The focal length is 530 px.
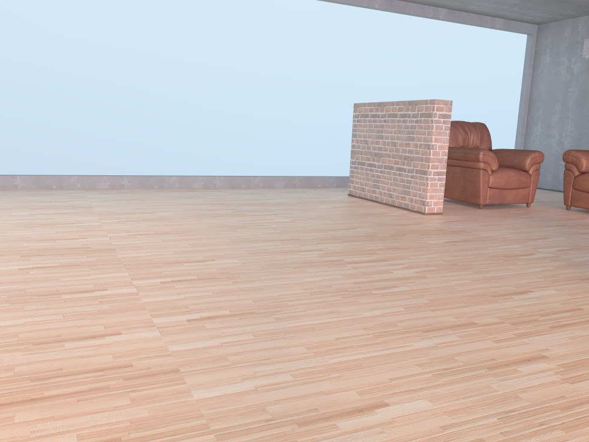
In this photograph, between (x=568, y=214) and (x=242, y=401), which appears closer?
(x=242, y=401)

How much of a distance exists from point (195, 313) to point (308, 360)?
581mm

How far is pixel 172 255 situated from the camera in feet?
9.78

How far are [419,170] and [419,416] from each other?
3.81 m

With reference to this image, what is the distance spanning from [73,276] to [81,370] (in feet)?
3.39

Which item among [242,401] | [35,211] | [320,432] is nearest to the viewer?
[320,432]

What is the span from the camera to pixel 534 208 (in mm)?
5765

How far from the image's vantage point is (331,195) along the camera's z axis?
6.07 m

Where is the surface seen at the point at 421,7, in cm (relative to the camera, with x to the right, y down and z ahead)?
(172, -288, 709)

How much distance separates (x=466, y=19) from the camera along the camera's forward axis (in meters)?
7.43

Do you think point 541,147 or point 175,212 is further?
point 541,147

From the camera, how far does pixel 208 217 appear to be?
168 inches

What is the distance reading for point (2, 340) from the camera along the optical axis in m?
1.74

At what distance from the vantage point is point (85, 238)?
10.8ft

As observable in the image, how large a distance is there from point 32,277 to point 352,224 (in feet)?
8.03

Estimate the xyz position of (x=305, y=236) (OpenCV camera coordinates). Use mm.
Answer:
(79, 106, 3684)

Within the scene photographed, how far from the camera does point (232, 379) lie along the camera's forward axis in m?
1.55

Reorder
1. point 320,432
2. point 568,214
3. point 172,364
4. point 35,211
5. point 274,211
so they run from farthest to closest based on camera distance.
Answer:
point 568,214 > point 274,211 > point 35,211 > point 172,364 > point 320,432

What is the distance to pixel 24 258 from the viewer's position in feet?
9.12

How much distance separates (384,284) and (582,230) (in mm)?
2755

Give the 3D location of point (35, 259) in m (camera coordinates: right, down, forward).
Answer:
(-1.36, 0.20, 2.77)

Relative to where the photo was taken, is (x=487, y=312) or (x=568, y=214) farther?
(x=568, y=214)

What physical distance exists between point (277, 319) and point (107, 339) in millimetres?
624
